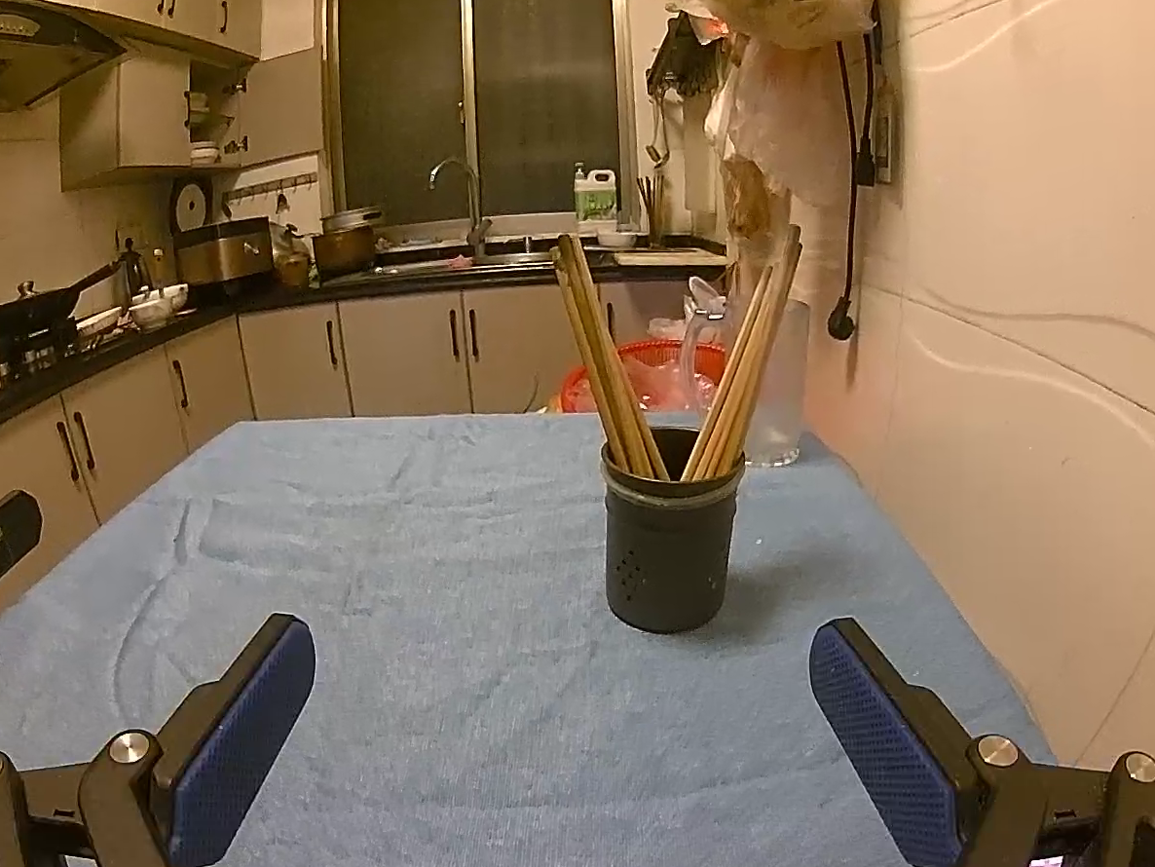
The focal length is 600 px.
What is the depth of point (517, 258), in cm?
185.6
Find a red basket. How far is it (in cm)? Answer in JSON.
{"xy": [571, 391], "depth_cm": 93.1}
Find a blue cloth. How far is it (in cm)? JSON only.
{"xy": [522, 817], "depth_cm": 22.0}
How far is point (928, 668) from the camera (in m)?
0.28
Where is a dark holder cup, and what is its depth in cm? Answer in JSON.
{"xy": [668, 531], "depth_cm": 30.7}
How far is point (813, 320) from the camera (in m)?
0.87
